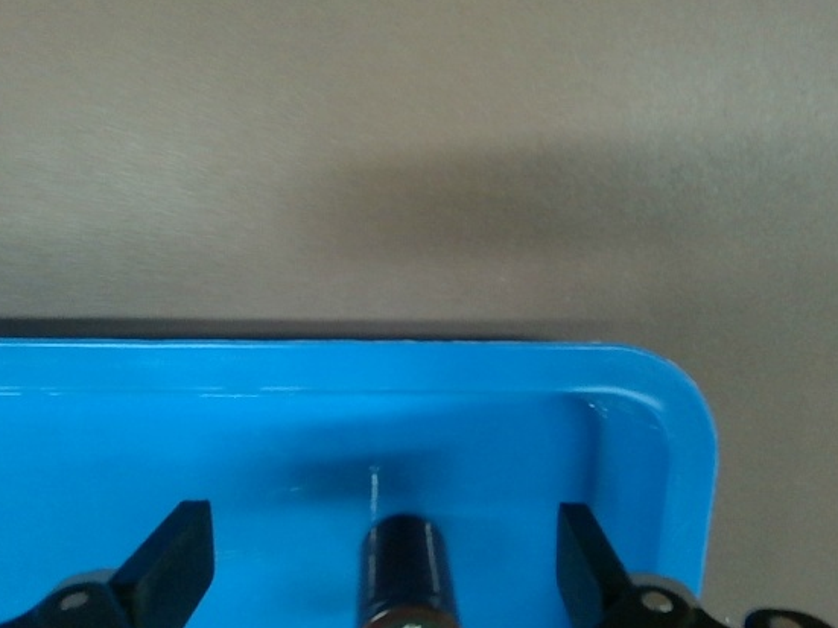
[request] Want the blue tray at pixel (x=113, y=444) farther from the image centre? Push it from which side, right or left?
[reply] right
[request] Which of the image's two halves, right or left, should you print if you want the part of the blue tray at pixel (x=113, y=444) in the print?
[reply] left
